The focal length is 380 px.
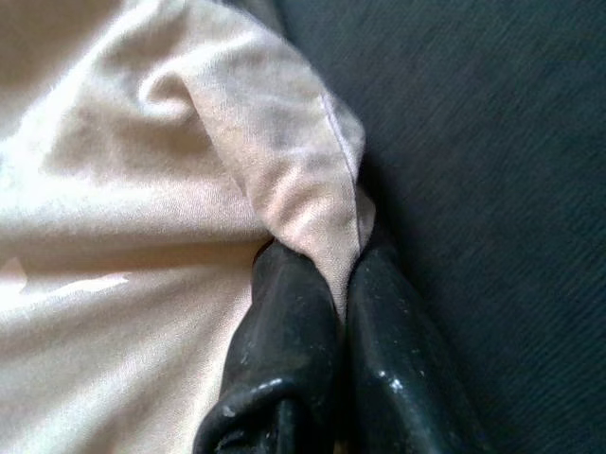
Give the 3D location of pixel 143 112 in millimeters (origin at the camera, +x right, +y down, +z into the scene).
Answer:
(-39, -26, 91)

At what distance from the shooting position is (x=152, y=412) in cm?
8.9

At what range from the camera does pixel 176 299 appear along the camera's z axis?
95 millimetres

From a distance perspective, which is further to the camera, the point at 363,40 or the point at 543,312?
the point at 363,40

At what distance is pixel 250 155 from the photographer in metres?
0.081

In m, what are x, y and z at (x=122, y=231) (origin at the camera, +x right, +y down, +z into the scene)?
(-0.044, 0.003, 0.090)

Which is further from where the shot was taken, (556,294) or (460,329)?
(460,329)

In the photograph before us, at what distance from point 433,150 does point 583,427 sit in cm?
7.2

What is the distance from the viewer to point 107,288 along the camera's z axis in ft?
0.312

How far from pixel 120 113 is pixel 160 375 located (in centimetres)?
6.5

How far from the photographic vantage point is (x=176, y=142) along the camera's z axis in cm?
9.1

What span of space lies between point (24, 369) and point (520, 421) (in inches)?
4.93

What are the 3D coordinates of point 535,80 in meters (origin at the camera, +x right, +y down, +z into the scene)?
(0.051, -0.031, 0.083)

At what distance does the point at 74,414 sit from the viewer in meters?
0.089

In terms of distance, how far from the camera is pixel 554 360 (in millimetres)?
86

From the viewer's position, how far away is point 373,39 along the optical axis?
107 mm

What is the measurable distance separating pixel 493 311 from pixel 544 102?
0.165 ft

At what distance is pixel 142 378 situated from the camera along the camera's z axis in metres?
0.091

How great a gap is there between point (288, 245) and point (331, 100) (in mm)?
45

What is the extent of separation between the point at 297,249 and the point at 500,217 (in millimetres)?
48
